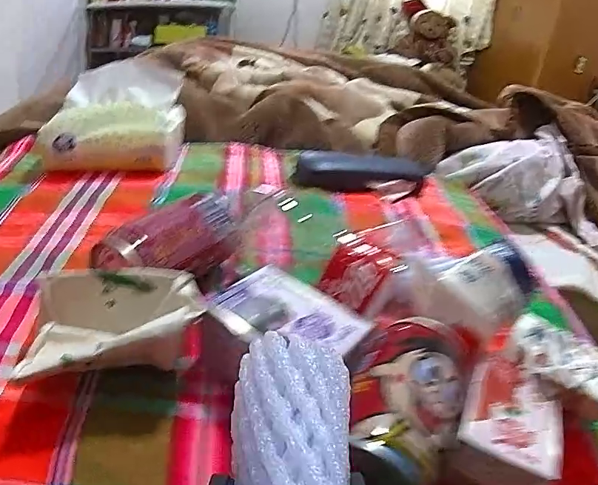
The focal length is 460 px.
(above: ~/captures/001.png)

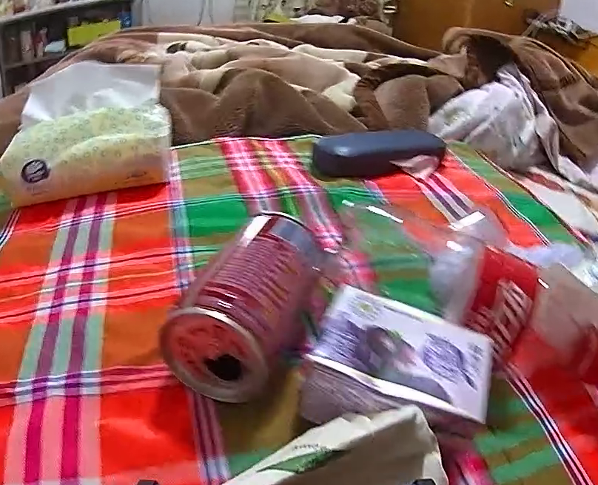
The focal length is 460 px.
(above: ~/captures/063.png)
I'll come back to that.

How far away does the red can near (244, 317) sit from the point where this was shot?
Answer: The red can near (244, 317) sits about 0.170 m away.
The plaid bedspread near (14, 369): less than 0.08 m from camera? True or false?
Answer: false
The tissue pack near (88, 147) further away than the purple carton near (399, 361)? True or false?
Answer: true
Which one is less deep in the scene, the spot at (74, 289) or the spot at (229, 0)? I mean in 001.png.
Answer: The spot at (74, 289) is closest.
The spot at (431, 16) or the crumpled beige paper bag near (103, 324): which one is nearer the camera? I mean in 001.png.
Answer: The crumpled beige paper bag near (103, 324) is closest.
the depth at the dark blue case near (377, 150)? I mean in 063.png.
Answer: 0.395 m or so.
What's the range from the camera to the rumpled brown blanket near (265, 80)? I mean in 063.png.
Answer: Roughly 0.599 m.
